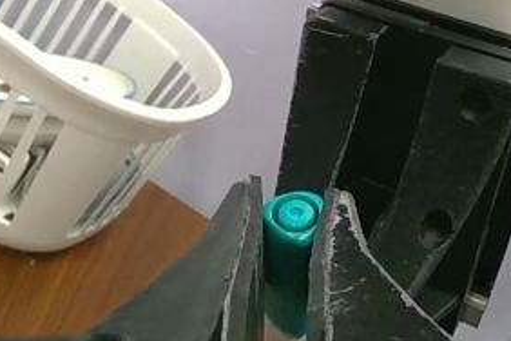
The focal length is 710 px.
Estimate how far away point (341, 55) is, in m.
0.184
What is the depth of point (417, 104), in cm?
19.0
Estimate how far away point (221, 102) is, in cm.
60.1
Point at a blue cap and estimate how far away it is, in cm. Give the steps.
Pixel: (292, 216)
Edges: (276, 324), (295, 193)
Apparent span = sqrt((295 - 276)^2 + (324 - 193)^2) = 132 px
Real span: about 2.6 cm
Depth = focal length * real span / apparent span = 710 * 2.6 / 132 = 14.0 cm
